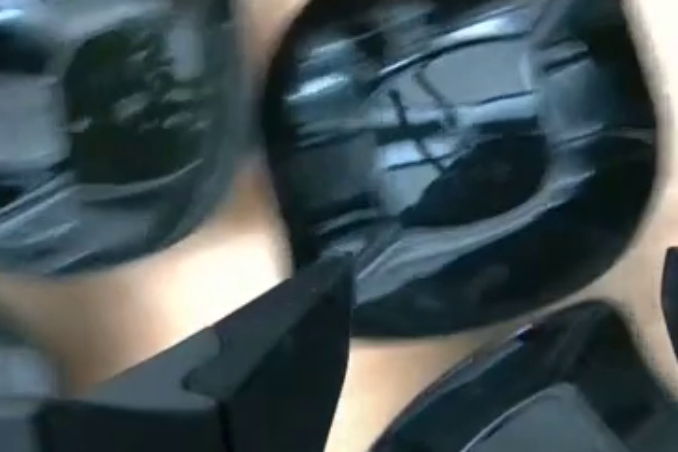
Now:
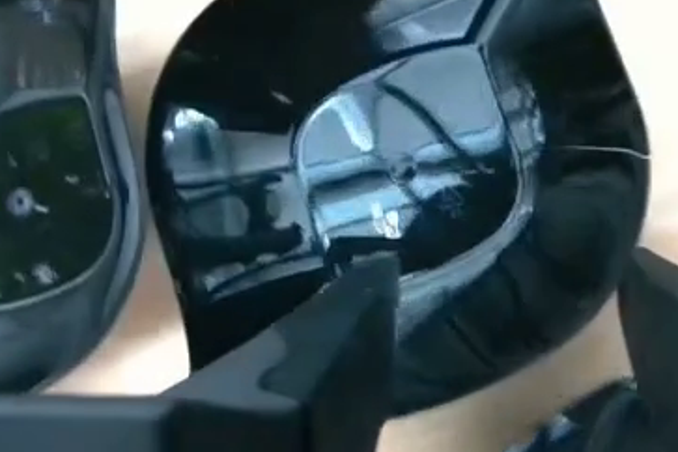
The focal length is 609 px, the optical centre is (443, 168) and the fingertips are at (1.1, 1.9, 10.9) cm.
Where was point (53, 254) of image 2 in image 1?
[152, 152]
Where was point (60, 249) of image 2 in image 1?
[159, 149]
